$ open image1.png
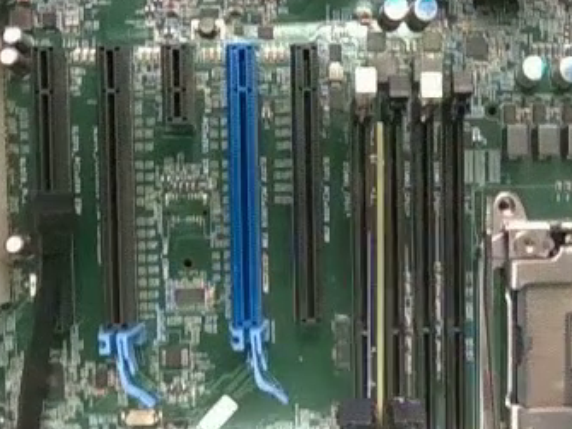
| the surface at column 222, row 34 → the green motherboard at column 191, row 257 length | 7.4 cm |
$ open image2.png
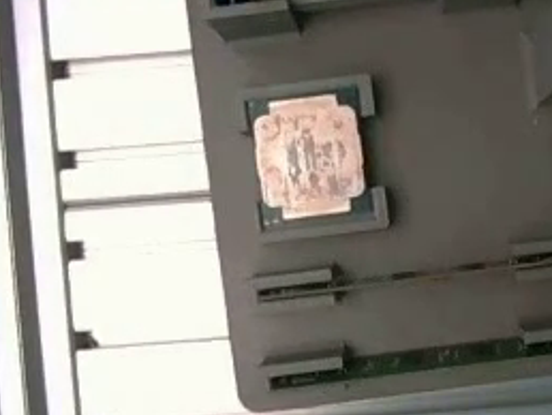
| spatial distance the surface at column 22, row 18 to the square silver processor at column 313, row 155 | 14.6 cm |
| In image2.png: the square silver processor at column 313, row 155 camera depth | 35.0 cm |
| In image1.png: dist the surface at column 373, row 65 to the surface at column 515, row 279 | 8.5 cm |
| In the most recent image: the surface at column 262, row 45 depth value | 36.7 cm |
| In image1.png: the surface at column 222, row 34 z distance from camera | 22.4 cm |
